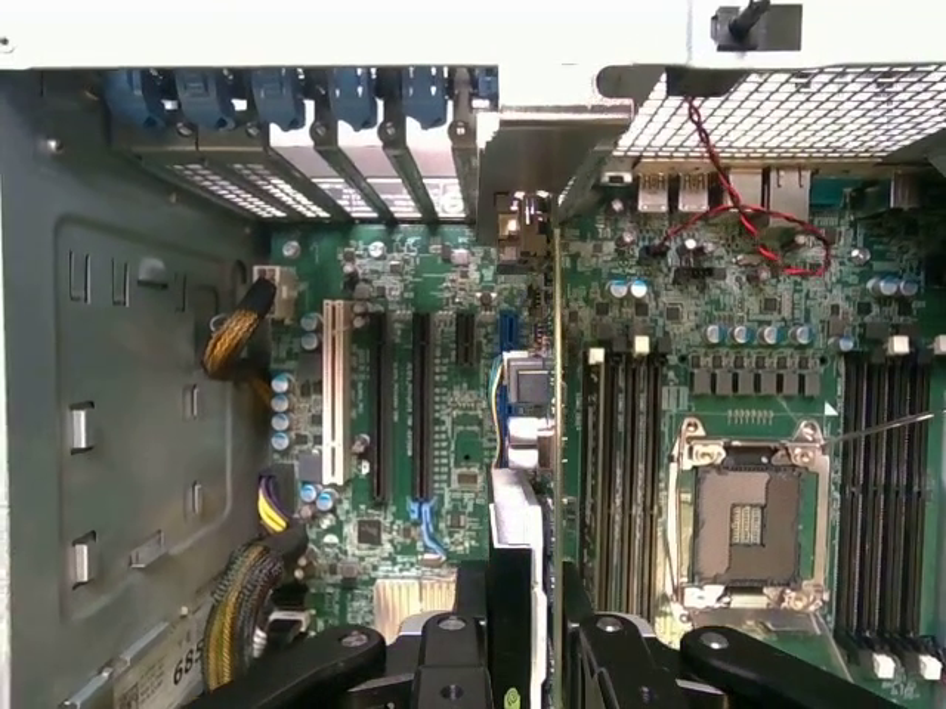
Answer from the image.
Planning a pinch grasp on the square chip socket: how wide is it, in centimetres? Answer: 4.9
